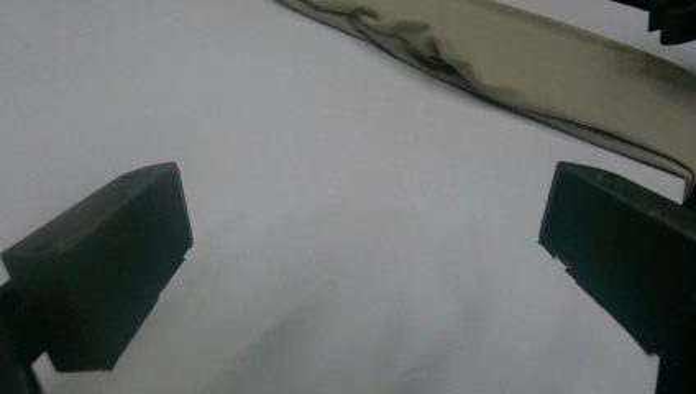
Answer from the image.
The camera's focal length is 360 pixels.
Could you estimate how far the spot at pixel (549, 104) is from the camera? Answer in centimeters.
~23 cm
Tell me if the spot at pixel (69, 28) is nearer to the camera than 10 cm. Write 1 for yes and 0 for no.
0
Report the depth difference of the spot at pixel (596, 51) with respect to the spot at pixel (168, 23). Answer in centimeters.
~4 cm
